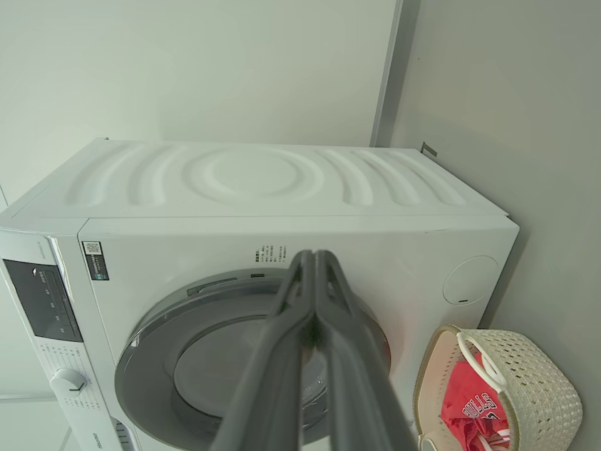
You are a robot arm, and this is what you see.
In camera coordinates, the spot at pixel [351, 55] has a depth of 81.1 centimeters.
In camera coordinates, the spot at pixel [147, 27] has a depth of 74.1 centimeters.
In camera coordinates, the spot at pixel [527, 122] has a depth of 43.9 centimeters.
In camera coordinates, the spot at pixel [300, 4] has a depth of 75.2 centimeters.
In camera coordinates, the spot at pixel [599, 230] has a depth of 33.8 centimeters.
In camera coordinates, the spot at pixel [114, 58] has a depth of 75.6 centimeters.
